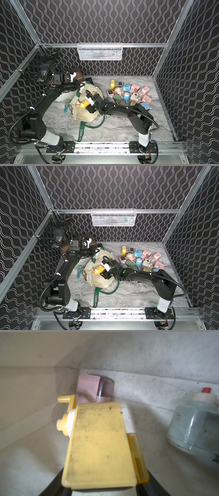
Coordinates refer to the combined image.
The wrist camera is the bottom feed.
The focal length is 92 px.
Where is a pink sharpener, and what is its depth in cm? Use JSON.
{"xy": [88, 389], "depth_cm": 18.5}
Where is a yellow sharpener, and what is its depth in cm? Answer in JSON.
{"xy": [97, 442], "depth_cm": 7.3}
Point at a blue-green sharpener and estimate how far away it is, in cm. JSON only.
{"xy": [197, 431], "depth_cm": 12.9}
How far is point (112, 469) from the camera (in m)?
0.062
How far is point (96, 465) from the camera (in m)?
0.063
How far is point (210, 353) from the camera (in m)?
0.117
